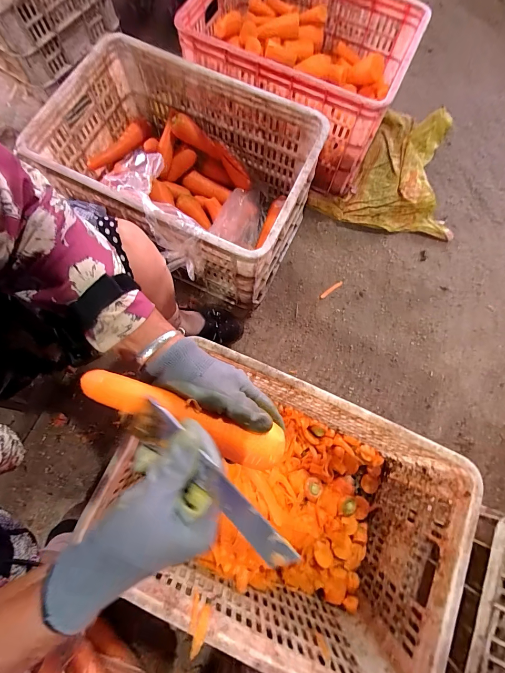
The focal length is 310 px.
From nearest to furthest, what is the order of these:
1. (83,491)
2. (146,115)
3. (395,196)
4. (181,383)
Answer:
(181,383), (83,491), (146,115), (395,196)

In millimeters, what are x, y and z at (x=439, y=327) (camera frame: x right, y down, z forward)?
(487, -23, 810)

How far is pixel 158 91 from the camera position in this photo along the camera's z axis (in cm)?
71.5

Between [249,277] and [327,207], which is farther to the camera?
[327,207]

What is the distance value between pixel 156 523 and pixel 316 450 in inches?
20.47

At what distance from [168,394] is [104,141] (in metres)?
0.724

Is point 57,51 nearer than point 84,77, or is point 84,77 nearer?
point 84,77

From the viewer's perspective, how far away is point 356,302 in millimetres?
824

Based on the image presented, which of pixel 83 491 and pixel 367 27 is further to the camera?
pixel 367 27

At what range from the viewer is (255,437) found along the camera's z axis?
0.318 m

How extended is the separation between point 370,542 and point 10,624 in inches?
24.91

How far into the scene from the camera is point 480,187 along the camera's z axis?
919 mm

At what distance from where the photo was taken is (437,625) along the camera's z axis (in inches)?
16.55

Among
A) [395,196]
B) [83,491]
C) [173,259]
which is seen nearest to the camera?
[173,259]

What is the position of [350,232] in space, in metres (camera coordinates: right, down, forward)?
(0.274, -0.292, 0.869)

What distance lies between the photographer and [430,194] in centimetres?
86.3

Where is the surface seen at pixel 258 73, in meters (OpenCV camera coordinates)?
(0.012, -0.571, 0.676)

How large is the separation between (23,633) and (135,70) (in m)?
0.927

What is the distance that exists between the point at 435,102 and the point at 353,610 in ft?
4.427

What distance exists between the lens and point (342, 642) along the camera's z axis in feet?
1.642

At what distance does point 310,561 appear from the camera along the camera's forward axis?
0.611 meters

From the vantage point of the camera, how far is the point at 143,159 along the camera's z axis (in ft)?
1.920

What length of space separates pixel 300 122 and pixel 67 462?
880 millimetres
